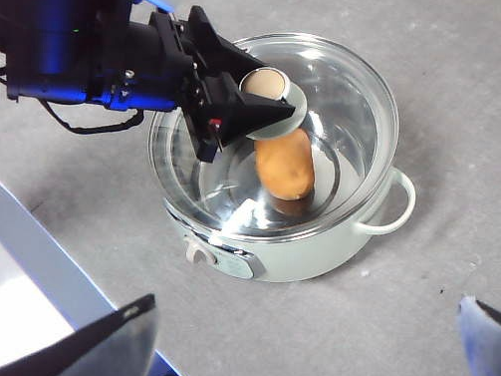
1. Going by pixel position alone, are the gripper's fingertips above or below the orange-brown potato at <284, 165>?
In the 2D image, the gripper's fingertips are below the orange-brown potato at <284, 165>.
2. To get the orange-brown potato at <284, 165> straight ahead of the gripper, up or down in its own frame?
You'd move down.
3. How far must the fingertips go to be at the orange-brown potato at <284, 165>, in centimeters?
33.6 cm.
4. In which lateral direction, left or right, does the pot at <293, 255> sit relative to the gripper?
Left, I think.
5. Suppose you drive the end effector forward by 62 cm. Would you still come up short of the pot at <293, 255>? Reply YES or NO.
NO
